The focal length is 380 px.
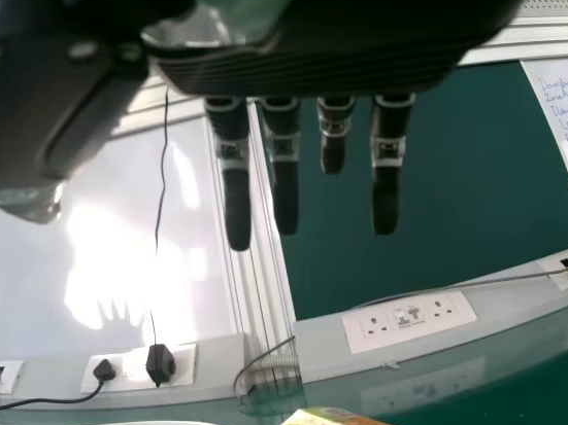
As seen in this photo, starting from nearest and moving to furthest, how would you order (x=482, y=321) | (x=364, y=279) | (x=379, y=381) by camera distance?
(x=379, y=381), (x=482, y=321), (x=364, y=279)

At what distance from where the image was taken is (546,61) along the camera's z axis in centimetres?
78.4

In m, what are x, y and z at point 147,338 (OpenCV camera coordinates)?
(-0.261, 0.242, 0.698)

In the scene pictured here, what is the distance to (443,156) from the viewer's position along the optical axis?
29.20 inches

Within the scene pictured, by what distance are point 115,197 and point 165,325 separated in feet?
0.967

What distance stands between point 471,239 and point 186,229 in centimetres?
56.1

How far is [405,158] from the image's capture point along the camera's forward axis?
747mm

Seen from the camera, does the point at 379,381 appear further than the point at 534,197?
No

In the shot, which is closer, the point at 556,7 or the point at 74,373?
the point at 74,373

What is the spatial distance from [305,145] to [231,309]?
35.3 centimetres

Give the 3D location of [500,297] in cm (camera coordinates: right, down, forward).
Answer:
(37.8, 15.5, 60.8)

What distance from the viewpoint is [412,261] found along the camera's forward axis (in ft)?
2.269

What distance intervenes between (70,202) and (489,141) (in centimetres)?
92.8

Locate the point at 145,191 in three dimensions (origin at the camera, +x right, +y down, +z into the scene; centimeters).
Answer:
(-29.2, -4.1, 78.7)

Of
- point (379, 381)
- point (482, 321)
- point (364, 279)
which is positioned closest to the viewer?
point (379, 381)

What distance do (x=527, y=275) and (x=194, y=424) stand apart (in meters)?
0.625

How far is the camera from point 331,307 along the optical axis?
0.683 m

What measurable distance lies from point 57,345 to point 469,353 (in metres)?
0.763

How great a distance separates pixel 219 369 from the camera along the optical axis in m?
0.609

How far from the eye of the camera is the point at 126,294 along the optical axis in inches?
28.64

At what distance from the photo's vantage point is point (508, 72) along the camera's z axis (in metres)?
0.781

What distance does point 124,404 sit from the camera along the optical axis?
578 millimetres

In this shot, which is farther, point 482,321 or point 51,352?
point 51,352
